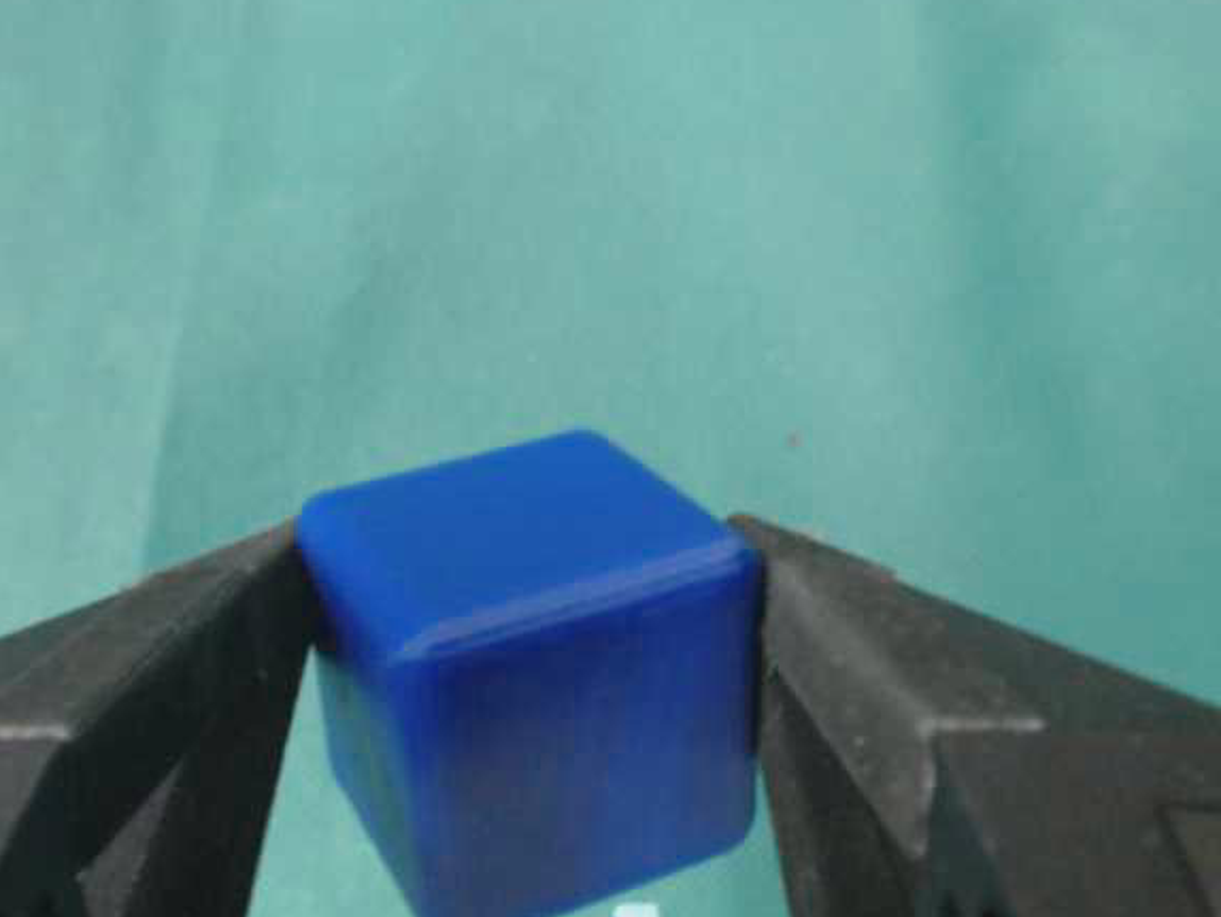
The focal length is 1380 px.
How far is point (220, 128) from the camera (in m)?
0.290
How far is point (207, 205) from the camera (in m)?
0.283
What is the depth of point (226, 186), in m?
0.285
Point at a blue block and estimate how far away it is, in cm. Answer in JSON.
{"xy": [528, 684], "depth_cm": 12.7}
